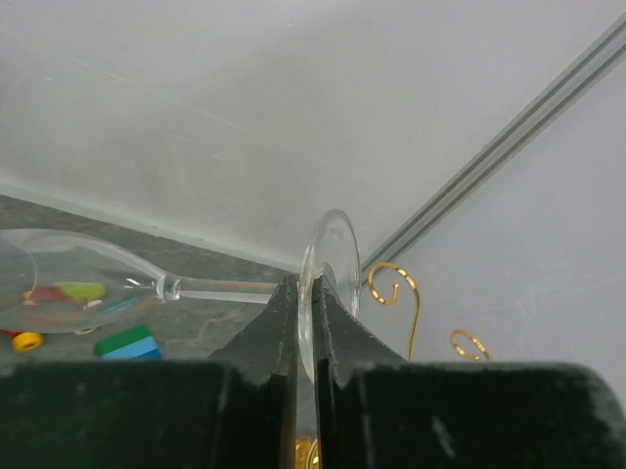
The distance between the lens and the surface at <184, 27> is 19 in.
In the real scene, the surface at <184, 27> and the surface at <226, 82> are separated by 3 in, point to point.
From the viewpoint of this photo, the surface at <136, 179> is 25 in away.
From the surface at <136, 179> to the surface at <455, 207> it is 20 in.
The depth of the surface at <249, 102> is 22 in.
